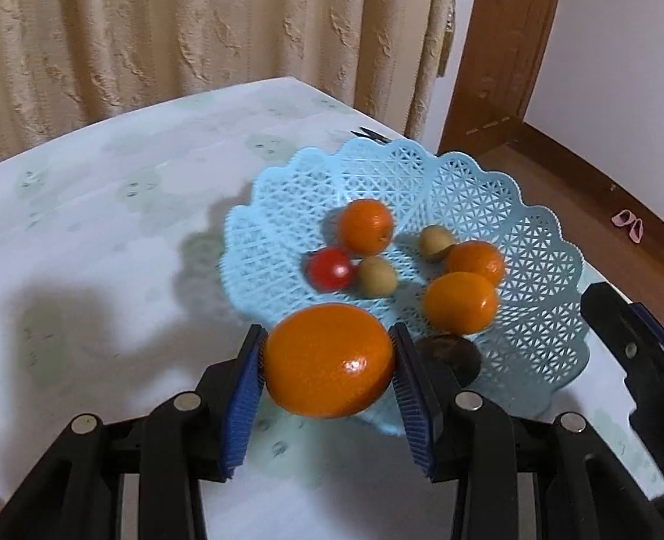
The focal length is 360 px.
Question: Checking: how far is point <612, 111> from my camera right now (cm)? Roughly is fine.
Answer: 148 centimeters from the camera.

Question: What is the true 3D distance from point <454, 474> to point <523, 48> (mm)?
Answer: Around 2093 millimeters.

